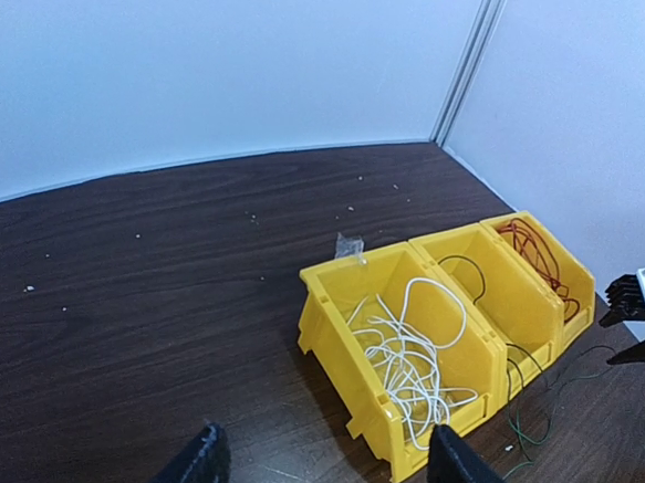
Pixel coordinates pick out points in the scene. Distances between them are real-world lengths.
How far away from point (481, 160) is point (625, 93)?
0.341 m

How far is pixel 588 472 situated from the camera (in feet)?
0.887

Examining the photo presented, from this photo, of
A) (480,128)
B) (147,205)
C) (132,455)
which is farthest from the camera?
(480,128)

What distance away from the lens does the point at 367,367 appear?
0.246 m

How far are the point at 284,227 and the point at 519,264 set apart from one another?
28.0 centimetres

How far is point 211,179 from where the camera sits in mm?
499

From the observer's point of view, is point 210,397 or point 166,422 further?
point 210,397

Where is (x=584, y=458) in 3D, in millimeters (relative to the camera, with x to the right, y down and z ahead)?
(281, 230, 283)

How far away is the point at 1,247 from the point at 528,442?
61.6 cm

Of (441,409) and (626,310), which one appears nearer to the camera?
(626,310)

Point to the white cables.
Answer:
(409, 357)

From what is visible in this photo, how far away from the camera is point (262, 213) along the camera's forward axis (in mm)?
466

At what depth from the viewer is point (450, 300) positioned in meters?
0.310

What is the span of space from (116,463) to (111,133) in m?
0.415

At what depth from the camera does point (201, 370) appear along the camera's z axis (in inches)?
11.66

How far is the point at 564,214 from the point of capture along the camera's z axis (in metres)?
0.591

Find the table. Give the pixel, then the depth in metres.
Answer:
(127,307), 0.322 metres

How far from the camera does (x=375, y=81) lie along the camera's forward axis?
0.621 m

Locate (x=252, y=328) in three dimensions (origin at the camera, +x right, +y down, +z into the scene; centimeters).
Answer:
(-6.5, 8.2, 33.9)
